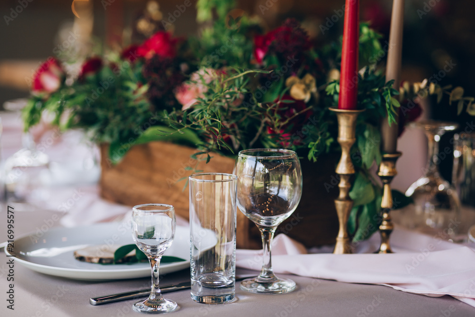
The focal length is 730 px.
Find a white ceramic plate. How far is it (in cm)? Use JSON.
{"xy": [83, 236], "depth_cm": 106.6}
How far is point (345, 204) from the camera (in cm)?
98.1
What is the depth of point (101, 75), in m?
1.40
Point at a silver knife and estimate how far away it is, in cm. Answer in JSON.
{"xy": [146, 292], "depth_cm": 88.3}
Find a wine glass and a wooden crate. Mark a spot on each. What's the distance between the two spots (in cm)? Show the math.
Wine glass: at (267, 204), depth ≈ 88.1 cm
Wooden crate: at (172, 164), depth ≈ 117.2 cm
Gap across the image ≈ 14.8 cm
Depth gap = 117.2 - 88.1 = 29.1 cm
Straight-line distance = sqrt(gap across the image^2 + depth gap^2) = sqrt(14.8^2 + 29.1^2) = 32.6 cm
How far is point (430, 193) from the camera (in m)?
1.13
